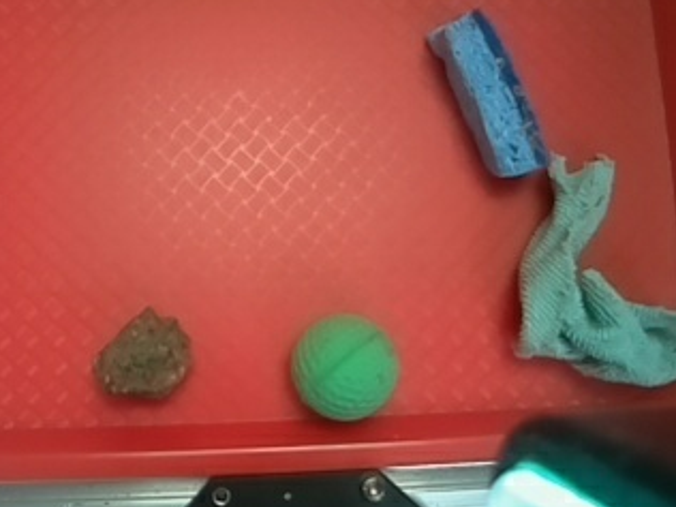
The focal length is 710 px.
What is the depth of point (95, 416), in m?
0.289
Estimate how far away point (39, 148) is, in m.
0.297
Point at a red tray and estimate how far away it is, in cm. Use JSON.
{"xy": [20, 178], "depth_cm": 29.6}
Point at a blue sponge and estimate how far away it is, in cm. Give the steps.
Location: (493, 95)
Opposite edges: (456, 20), (527, 176)
Size in the image = √((527 - 456)² + (176 - 20)²) = 171 px
Real size ≈ 6.8 cm
Depth = focal length × real size / size in the image = 710 × 6.8 / 171 = 28.2 cm
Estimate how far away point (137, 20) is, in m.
0.301
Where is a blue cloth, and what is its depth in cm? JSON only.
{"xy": [585, 287], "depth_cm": 28.1}
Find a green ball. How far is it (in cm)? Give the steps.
Location: (343, 366)
Opposite edges: (296, 385), (394, 352)
Size in the image = √((394 - 296)² + (385 - 352)²) = 103 px
Real size ≈ 3.9 cm
Depth = focal length × real size / size in the image = 710 × 3.9 / 103 = 26.9 cm
